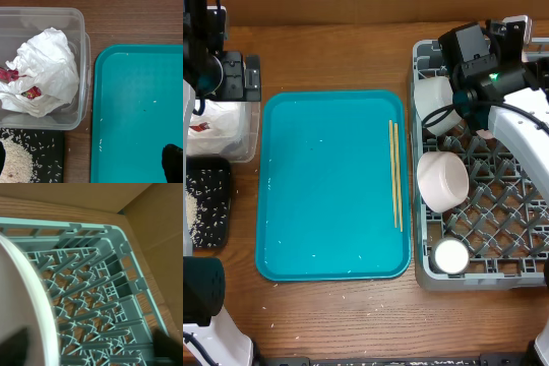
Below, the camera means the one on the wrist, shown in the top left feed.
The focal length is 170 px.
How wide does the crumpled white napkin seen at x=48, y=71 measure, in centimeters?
about 16.1 cm
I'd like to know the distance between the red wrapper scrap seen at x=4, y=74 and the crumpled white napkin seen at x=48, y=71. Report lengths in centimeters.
about 8.4 cm
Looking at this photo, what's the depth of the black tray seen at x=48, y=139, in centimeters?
about 34.7 cm
